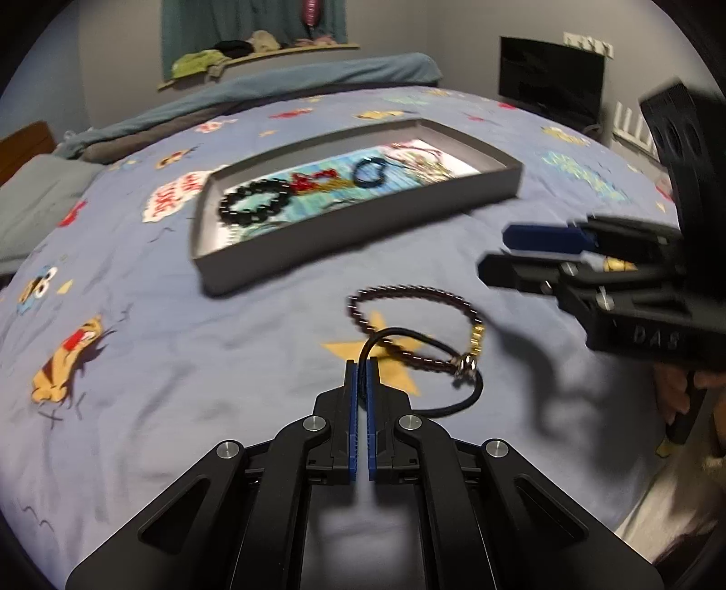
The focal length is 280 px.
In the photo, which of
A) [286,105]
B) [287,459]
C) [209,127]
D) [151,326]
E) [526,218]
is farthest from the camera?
[286,105]

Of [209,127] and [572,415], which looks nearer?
[572,415]

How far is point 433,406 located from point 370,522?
0.200 feet

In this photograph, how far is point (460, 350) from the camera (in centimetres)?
13.7

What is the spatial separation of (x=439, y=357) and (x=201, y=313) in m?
0.151

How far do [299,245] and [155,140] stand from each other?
3.578ft

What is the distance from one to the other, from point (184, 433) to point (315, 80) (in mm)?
1258

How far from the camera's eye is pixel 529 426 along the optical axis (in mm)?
108

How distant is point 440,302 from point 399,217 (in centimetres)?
7.8

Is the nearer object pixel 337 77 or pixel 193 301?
pixel 193 301

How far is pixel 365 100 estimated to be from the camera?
704 mm

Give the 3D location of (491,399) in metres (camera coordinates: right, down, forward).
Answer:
(0.063, 0.049, 0.121)

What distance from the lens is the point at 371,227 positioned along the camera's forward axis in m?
0.195

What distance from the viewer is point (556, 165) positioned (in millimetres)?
312

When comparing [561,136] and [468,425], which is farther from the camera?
[561,136]

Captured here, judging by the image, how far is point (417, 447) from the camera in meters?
0.070

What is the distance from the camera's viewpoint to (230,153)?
42.0 centimetres

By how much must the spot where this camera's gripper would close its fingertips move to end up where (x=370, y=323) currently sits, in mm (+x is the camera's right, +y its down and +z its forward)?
(4, -22, 19)

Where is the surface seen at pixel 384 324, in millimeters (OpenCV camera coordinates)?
(11, 13, 150)

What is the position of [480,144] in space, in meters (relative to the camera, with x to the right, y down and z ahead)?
(0.131, -0.174, 0.258)

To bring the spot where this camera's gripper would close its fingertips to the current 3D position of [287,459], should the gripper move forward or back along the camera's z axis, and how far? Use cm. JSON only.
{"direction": "back", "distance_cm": 6.8}

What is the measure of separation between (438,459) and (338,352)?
3.35 inches

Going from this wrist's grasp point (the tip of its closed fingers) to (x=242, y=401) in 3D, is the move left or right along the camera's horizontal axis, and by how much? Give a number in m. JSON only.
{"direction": "left", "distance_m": 0.058}

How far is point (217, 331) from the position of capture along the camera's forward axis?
0.150 meters

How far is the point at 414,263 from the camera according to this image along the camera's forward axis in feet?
0.590

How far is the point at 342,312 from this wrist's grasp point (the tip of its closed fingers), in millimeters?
40

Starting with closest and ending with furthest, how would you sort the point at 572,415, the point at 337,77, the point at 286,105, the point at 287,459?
the point at 287,459 < the point at 572,415 < the point at 286,105 < the point at 337,77
